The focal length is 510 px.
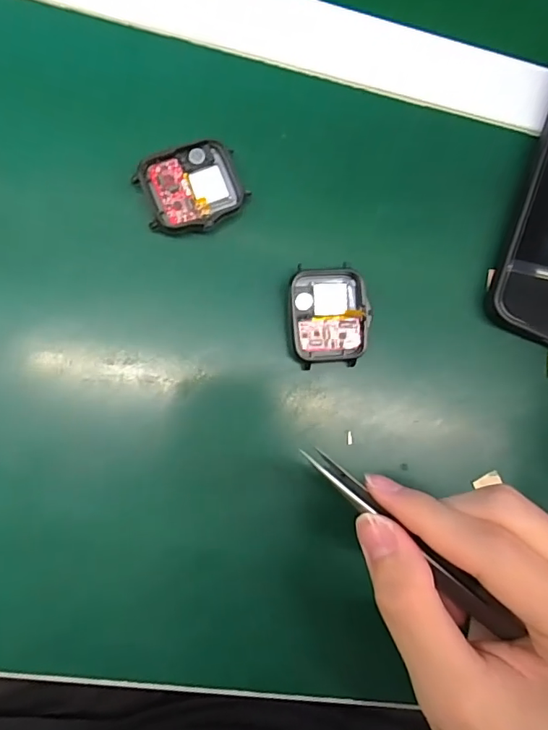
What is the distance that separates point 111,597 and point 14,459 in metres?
0.08

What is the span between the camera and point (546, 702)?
169 millimetres

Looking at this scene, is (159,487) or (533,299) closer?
(159,487)

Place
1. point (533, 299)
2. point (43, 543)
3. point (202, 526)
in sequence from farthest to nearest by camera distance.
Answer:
point (533, 299), point (202, 526), point (43, 543)

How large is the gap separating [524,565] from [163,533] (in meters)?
0.16

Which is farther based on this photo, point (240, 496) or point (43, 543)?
point (240, 496)

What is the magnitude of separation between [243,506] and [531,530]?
0.442 feet

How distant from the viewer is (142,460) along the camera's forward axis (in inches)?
10.14

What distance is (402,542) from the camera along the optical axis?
18.4cm

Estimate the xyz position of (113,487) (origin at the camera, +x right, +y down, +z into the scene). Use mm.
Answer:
(-79, 60, 251)

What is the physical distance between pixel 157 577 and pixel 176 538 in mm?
19

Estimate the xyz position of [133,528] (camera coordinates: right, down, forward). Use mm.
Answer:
(-69, 80, 249)

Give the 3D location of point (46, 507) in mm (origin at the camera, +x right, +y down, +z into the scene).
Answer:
(-106, 66, 237)

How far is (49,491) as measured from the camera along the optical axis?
23.9cm

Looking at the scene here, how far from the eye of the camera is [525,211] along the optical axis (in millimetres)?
262

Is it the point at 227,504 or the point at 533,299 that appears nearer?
the point at 227,504

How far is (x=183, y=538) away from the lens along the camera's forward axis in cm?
25.3

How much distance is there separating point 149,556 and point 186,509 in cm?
2.8

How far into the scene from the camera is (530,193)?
0.864 feet

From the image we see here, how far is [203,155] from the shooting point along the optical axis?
23.8cm

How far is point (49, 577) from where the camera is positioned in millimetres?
230

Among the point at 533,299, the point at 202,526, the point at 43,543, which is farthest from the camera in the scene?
the point at 533,299

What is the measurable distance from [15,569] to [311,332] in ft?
0.56
